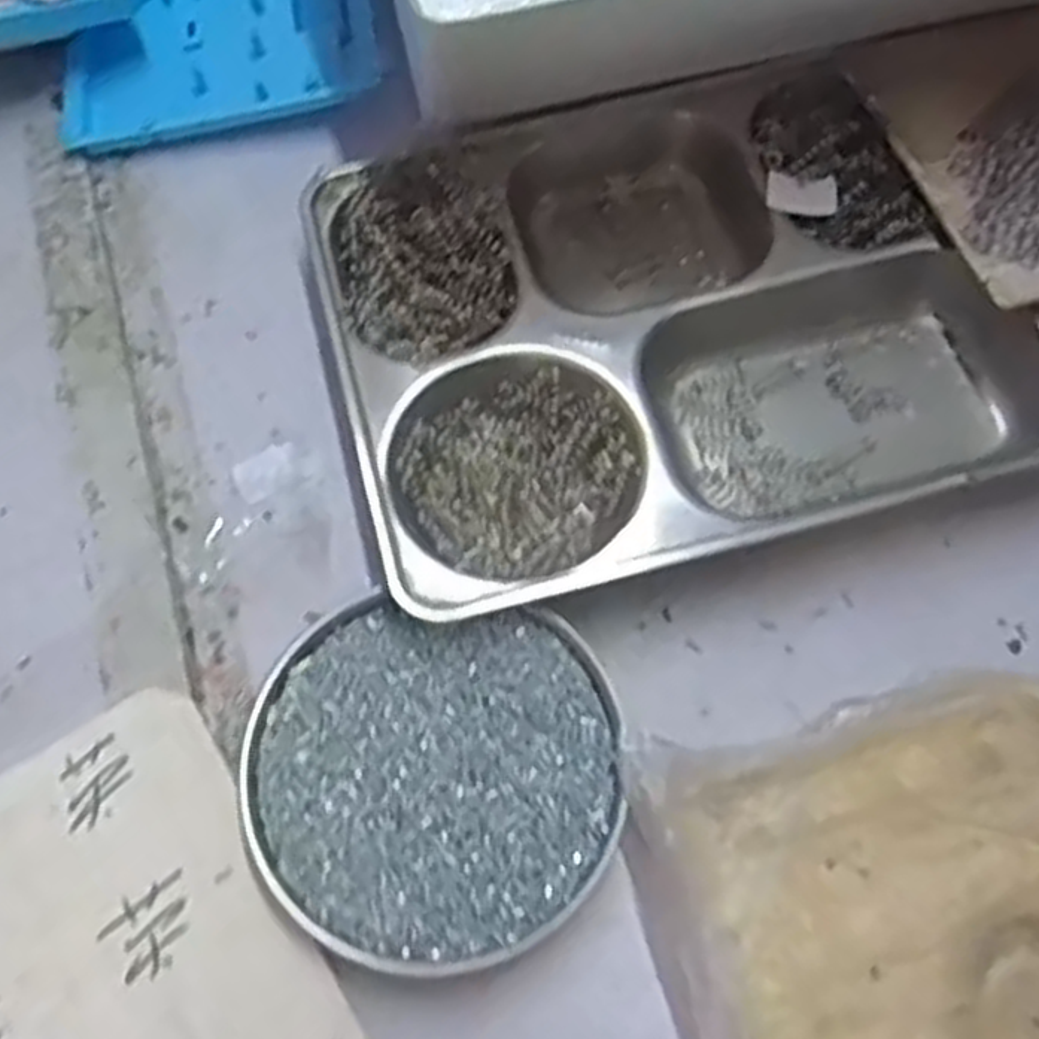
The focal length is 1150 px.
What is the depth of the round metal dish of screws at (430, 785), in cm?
41.7
